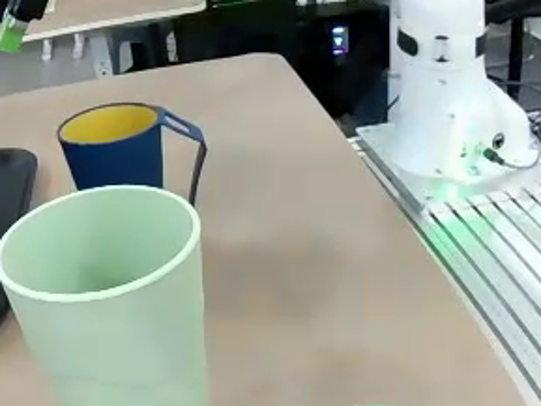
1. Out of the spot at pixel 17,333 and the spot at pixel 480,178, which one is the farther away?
The spot at pixel 480,178.
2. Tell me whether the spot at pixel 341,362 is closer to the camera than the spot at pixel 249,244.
Yes.
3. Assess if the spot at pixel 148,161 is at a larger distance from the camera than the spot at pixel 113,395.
Yes.
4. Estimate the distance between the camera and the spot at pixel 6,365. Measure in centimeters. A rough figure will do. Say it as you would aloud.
Forty-three centimetres.
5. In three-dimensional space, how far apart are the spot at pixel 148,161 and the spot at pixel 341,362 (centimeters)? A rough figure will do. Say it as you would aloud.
Twenty centimetres.
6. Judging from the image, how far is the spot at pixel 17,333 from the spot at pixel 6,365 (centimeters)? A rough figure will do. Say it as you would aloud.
Three centimetres.
